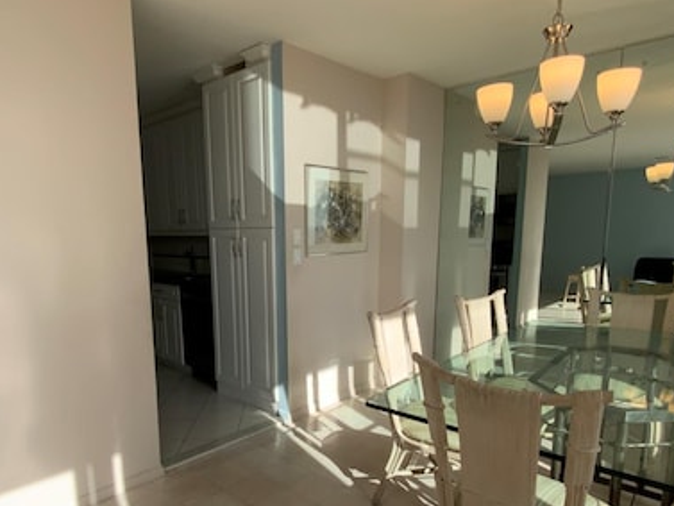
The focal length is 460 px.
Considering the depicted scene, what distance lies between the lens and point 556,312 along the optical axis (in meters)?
3.99

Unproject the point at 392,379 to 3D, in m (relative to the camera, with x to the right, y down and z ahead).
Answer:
(0.26, 0.63, 2.21)

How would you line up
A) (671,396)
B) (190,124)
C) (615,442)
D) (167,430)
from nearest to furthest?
(615,442) < (671,396) < (167,430) < (190,124)

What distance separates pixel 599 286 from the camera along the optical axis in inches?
138

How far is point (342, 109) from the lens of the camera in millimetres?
3436

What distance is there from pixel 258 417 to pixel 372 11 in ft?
8.56

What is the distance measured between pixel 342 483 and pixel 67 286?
66.9 inches

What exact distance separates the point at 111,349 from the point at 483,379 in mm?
1785

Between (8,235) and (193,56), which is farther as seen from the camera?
(193,56)

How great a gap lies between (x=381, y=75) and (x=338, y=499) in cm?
300

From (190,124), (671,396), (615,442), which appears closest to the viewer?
(615,442)

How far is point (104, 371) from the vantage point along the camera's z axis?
2.11 meters

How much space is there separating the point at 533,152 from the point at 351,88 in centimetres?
182

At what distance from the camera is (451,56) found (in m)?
3.38

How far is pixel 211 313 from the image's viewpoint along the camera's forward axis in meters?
3.74

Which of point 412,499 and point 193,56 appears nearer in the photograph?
point 412,499

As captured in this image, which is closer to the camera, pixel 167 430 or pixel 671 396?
pixel 671 396

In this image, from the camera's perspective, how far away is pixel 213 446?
2.70 metres

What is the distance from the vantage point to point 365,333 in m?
3.69

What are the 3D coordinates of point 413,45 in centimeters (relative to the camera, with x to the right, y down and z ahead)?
(46, -128, 316)

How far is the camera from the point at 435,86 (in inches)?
156

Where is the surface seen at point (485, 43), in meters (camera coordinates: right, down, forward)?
(0.90, -1.28, 3.18)

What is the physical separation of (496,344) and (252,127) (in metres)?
2.06
